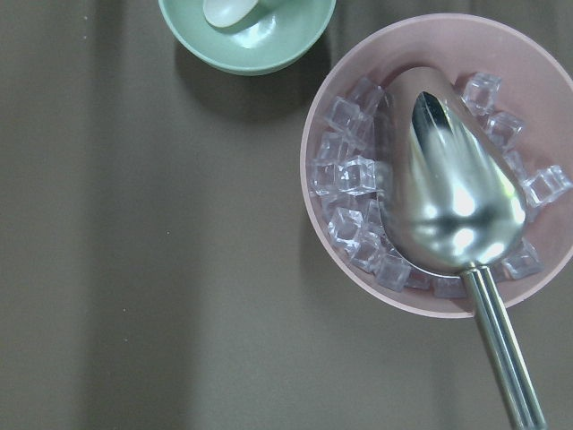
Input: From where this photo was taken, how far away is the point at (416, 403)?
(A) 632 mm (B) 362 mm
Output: (B)
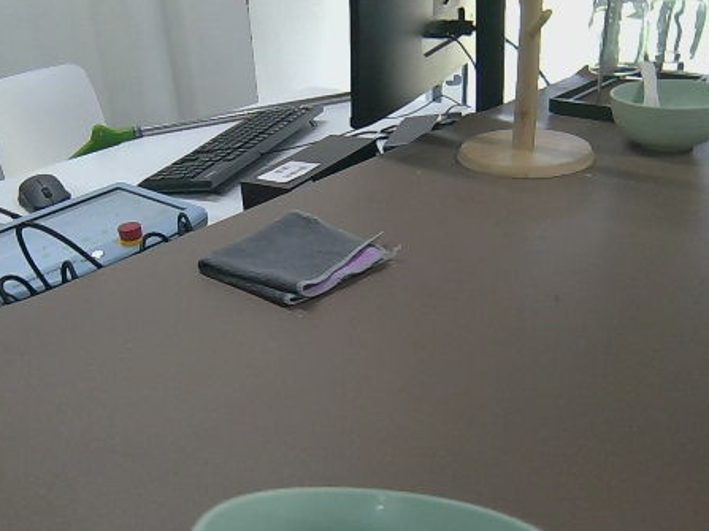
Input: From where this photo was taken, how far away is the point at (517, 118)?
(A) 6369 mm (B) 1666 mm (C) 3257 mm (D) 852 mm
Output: (D)
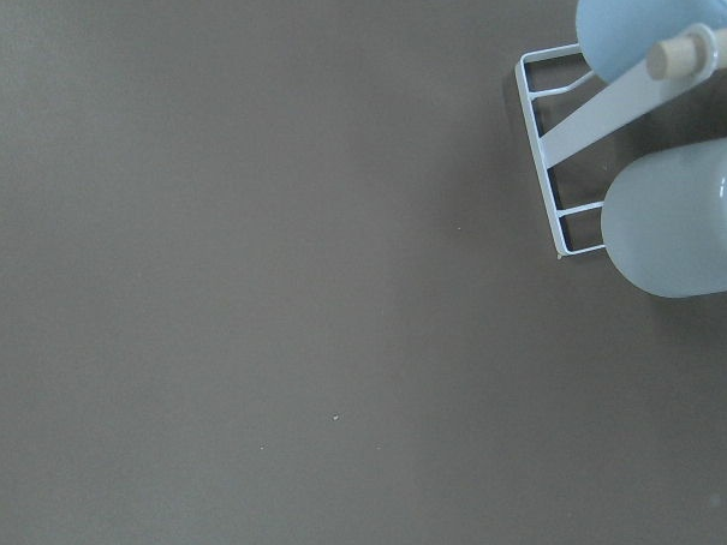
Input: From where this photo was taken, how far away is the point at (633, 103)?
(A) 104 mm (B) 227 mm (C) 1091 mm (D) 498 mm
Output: (B)
